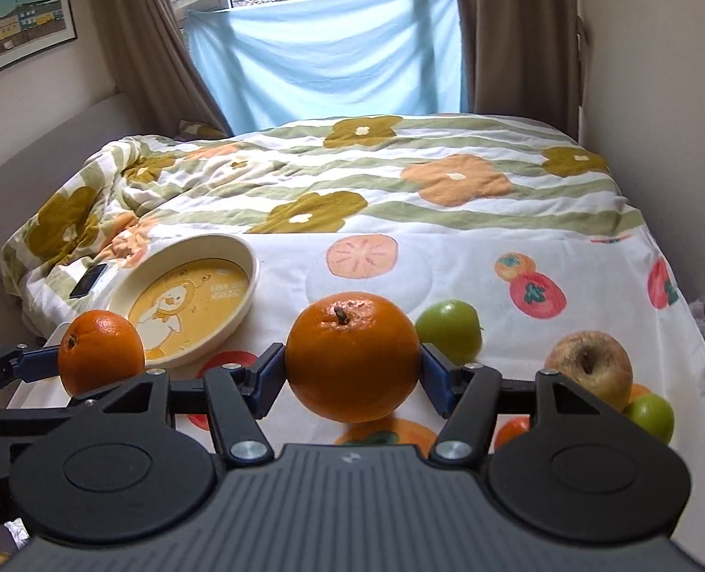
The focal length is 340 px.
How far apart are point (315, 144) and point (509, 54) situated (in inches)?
34.25

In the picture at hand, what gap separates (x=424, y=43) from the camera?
123.6cm

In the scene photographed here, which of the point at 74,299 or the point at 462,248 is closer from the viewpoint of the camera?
the point at 462,248

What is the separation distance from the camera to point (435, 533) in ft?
0.129

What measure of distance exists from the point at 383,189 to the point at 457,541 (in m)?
0.851

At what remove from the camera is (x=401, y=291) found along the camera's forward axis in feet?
1.122

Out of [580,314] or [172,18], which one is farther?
[172,18]

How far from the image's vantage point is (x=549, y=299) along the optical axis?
0.303m

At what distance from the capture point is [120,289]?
357 mm

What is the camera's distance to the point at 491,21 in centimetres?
97.1

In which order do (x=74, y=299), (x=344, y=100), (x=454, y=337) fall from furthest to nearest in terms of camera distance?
(x=344, y=100), (x=74, y=299), (x=454, y=337)

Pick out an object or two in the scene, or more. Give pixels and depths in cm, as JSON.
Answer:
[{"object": "tablecloth", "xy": [438, 270], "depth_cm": 35.5}, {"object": "blotchy yellow-red apple", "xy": [589, 362], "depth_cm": 19.0}, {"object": "green apple", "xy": [448, 330], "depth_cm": 24.7}]

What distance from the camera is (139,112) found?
1422mm

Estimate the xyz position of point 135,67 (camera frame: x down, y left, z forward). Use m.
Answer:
(-1.107, 1.120, 1.263)

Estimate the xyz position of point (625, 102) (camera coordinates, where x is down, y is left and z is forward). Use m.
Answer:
(-0.582, -0.901, 0.749)

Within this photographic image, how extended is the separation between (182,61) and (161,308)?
5.158ft

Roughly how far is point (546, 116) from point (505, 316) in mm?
1356

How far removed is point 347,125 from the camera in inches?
47.17
